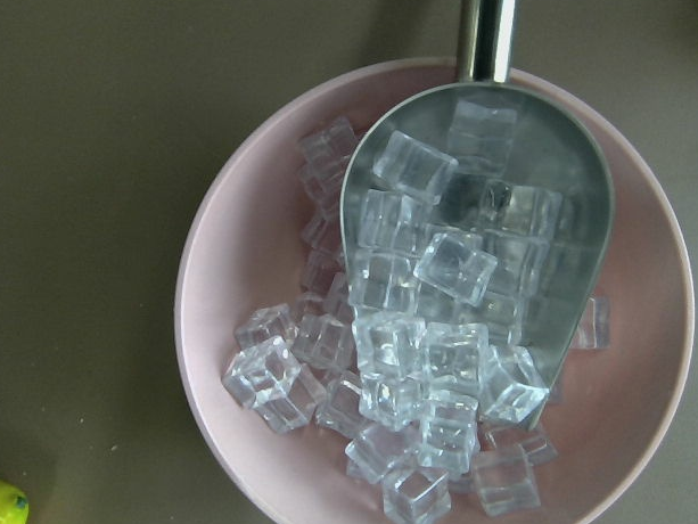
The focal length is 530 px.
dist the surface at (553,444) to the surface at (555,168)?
12.9 cm
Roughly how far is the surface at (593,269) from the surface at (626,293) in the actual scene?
5.6 cm
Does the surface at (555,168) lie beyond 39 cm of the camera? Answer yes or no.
no
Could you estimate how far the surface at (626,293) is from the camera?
23.3 cm
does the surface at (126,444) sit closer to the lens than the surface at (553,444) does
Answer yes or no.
no
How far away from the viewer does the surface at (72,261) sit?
29.9 cm
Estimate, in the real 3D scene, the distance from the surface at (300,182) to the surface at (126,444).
18.3 cm
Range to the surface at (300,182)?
25.2 cm
